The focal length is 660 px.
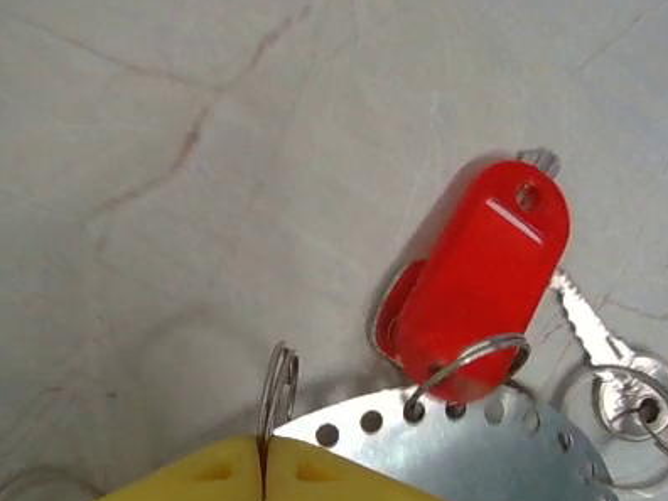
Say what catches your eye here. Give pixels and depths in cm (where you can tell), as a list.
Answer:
- silver blade (592,331): 13.9 cm
- small upright wire ring (280,392)

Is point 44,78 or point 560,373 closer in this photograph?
point 44,78

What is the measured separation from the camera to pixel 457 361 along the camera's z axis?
118 millimetres

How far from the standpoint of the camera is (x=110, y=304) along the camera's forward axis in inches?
4.17

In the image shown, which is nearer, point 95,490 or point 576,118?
point 95,490

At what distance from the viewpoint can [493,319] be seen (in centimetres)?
12.3

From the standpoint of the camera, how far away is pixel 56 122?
0.340 ft

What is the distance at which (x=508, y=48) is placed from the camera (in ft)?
0.44

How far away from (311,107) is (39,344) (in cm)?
6.2

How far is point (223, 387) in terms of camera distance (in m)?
0.11

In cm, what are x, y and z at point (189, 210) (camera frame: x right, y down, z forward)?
(-2.5, -0.7, 11.1)

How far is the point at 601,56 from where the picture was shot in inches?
5.65

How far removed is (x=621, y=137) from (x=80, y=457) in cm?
12.2

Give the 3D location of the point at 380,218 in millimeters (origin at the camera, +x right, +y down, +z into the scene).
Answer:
(8, -6, 124)

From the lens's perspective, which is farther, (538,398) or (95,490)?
(538,398)

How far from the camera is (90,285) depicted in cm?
10.5
